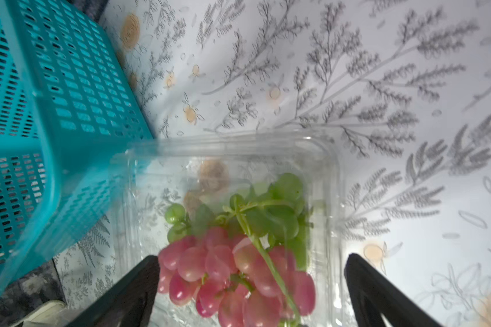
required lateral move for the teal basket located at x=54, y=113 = left
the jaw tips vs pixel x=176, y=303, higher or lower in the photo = higher
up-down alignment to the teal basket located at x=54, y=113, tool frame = up: 5.0 cm
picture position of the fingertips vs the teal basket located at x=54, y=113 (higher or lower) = lower
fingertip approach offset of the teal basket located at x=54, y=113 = 7.2 cm
